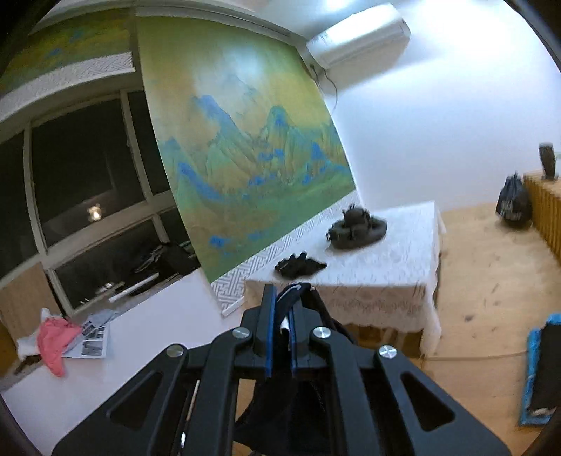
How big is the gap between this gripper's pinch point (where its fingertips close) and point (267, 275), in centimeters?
70.9

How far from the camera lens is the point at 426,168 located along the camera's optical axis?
1.271m

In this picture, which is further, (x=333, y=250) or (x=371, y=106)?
(x=371, y=106)

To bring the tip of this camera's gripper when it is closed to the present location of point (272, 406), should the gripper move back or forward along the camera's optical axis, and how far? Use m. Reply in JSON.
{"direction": "back", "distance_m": 0.049}

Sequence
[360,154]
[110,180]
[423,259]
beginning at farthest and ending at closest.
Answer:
[360,154]
[110,180]
[423,259]

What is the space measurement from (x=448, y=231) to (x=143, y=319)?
5.418 ft

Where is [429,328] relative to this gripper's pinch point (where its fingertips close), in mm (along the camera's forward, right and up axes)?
(282, 376, -205)

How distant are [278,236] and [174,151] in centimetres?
63.0

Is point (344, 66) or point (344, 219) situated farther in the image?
point (344, 66)

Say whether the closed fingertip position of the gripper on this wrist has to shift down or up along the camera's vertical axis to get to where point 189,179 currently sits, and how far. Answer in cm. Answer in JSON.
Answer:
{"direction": "up", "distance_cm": 24.7}

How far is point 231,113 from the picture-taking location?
3.066 ft

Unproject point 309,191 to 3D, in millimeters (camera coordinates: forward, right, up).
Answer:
(1308, 177, 259)

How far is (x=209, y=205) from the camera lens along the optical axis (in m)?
0.823

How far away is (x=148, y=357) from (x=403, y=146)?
75.18 inches

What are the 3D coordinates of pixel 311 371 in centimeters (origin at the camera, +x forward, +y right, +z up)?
(6.2, 1.0, -4.6)

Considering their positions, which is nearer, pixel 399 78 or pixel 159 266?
pixel 159 266

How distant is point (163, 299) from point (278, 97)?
1303 millimetres

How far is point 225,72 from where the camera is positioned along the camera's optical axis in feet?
3.031

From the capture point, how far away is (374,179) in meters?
1.592

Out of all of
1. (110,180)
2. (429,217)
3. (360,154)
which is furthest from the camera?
(360,154)

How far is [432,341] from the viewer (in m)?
0.408

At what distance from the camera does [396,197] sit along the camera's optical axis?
4.965ft

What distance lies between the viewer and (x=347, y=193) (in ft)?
5.475

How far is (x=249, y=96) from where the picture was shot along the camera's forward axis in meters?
1.028

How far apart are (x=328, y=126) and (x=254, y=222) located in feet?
3.987

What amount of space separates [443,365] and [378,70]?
6.116ft

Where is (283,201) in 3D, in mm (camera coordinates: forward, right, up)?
(1135, 18, 167)
